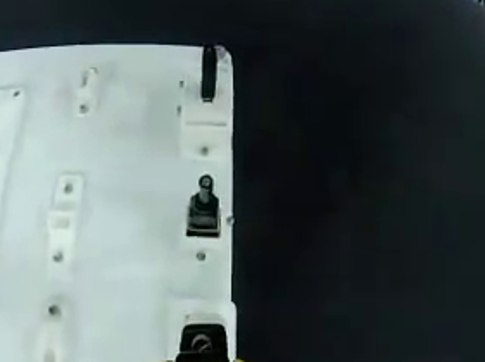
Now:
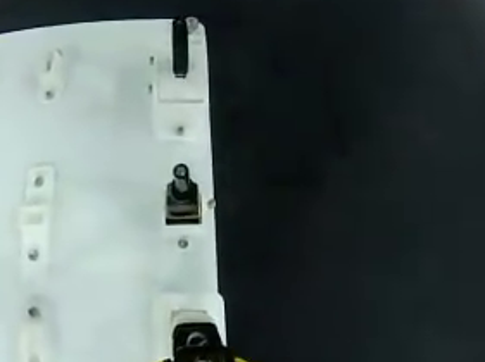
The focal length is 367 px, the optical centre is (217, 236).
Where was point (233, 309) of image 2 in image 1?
[245, 317]
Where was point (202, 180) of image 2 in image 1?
[223, 197]
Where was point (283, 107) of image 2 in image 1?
[302, 135]
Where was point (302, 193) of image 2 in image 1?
[316, 216]
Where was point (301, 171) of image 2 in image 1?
[315, 195]
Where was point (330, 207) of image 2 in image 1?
[341, 230]
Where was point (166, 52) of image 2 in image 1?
[195, 77]
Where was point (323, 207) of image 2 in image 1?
[335, 230]
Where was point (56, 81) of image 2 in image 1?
[90, 97]
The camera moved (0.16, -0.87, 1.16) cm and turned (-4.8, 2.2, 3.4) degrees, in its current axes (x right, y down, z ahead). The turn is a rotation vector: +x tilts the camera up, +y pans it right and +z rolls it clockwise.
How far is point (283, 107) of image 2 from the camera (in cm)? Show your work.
Same point in image 1: (302, 135)
Lens distortion: too large to triangulate
Estimated depth ≈ 21.1 cm
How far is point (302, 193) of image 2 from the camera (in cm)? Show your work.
Same point in image 1: (316, 216)
Lens distortion: small
With the camera's turn undone = (316, 216) rotated by (4.8, -2.2, -3.4) degrees = (300, 180)
Shift in y = 180 − 193 = -13 px
Pixels from centre = 180 − 236 = -56 px
Depth = (focal length × move down − pixels from centre × move ahead) ÷ shift = (367 × (-0.87) − (-56) × 1.16) ÷ (-13) = (-319.29 − (-64.96)) ÷ (-13) = -254.33 ÷ (-13) = 19.6 cm
